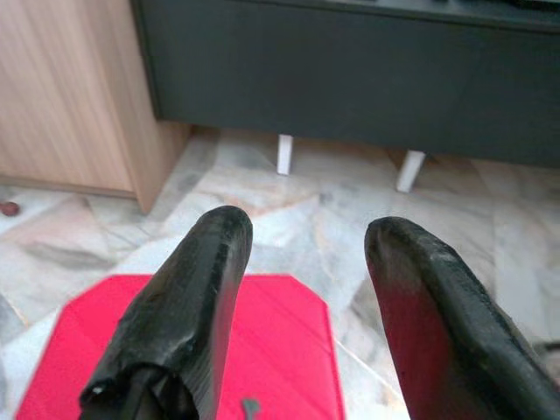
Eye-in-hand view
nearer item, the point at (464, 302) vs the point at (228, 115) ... The point at (464, 302)
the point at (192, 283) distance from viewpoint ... 6 cm
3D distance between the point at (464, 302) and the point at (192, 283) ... 5 cm
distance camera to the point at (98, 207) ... 102 cm
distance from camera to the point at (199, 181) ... 113 cm
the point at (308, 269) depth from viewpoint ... 93 cm
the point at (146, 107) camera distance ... 92 cm
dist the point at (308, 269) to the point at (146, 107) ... 60 cm
